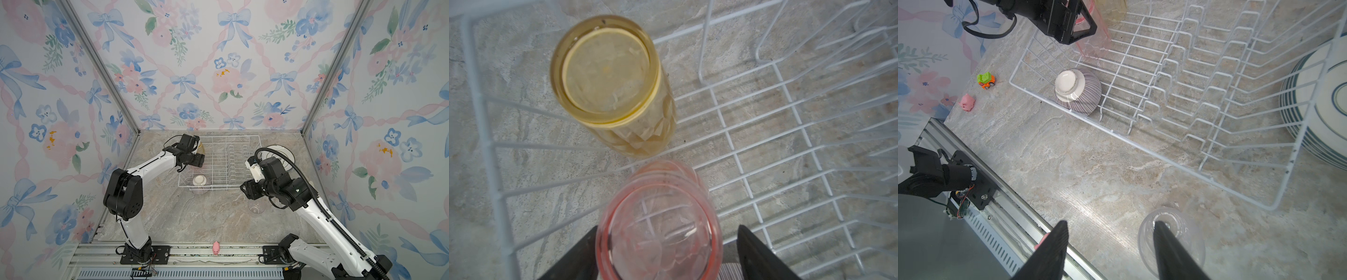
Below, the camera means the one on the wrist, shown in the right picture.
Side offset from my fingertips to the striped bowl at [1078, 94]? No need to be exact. 60 mm left
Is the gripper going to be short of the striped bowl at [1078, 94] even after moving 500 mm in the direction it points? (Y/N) N
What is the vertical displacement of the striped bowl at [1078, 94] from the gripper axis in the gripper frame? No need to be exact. 21 mm up
